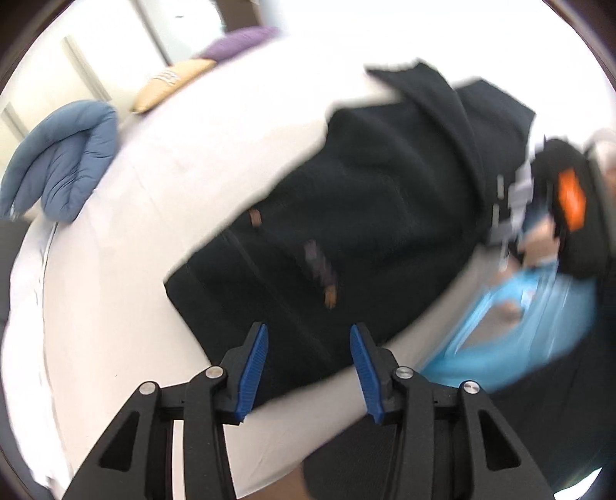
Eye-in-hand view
Q: Locate the tan pillow and estimate the distance from the camera (m).
A: (173, 85), 0.738 m
Q: Estimate how far from the lens pixel (261, 423) is. Report lengths in m.
A: 0.185 m
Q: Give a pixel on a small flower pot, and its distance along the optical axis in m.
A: Small flower pot not found
Q: What distance is pixel (356, 82) from the camera at (m)?
A: 0.408 m
Q: Locate the white bed and estimate the distance from the camera (m).
A: (116, 308), 0.296 m
